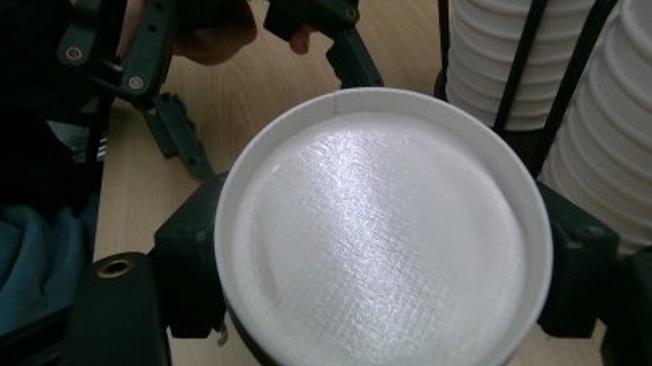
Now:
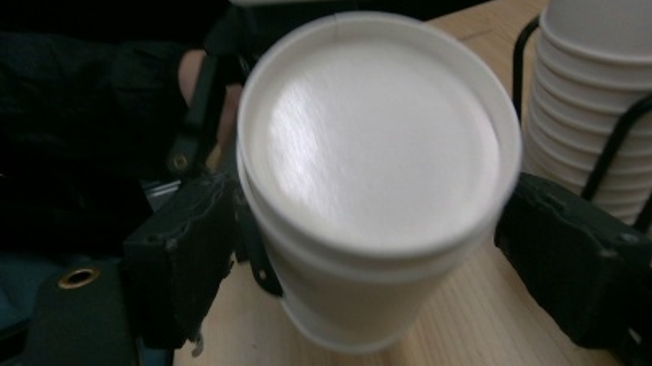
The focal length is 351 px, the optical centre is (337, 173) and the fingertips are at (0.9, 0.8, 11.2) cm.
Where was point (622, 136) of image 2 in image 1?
[535, 23]
